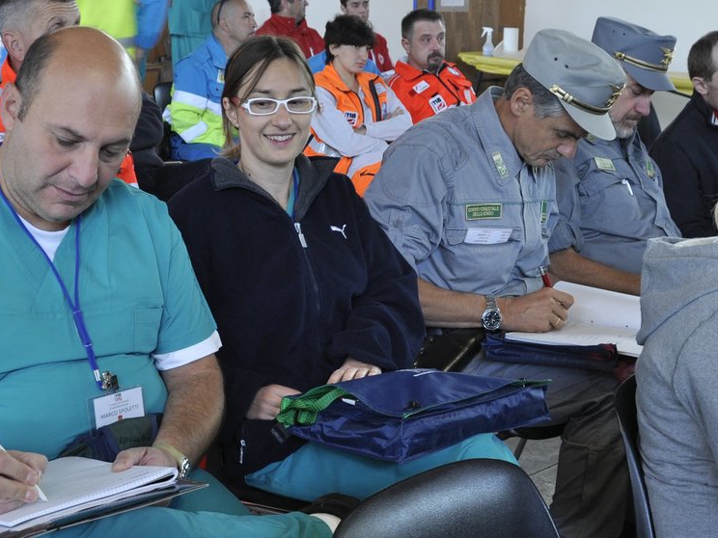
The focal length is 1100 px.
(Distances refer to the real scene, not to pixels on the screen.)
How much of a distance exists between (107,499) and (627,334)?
4.83ft

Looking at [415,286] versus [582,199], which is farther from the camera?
[582,199]

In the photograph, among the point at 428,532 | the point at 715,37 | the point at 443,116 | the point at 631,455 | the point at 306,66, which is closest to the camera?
the point at 428,532

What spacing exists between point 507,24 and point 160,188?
23.3 feet

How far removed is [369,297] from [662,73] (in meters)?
1.98

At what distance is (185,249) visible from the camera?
2.05 meters

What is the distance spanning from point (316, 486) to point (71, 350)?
0.58 metres

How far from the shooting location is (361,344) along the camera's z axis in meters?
2.27

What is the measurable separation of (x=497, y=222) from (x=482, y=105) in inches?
12.9

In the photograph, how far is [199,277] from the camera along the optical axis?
2254 mm

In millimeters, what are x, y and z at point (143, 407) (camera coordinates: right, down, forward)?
(-364, 234, 1888)

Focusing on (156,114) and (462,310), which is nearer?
(462,310)

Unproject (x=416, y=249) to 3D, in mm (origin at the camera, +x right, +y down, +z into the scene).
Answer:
(145, -50, 2764)

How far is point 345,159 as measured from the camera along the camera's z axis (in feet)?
16.2

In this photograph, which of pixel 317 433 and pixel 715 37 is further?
pixel 715 37

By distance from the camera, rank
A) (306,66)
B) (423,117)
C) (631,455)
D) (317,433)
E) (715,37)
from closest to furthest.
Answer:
(631,455) → (317,433) → (306,66) → (715,37) → (423,117)

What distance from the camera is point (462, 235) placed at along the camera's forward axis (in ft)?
9.25

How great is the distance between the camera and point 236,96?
2.34 m

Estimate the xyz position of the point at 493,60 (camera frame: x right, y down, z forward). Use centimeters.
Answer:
(107, -166, 873)

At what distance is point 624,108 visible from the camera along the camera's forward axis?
373 cm

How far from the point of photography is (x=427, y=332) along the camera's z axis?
2.79 metres

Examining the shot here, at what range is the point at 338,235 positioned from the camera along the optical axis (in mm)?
2374

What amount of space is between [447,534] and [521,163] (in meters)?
1.70
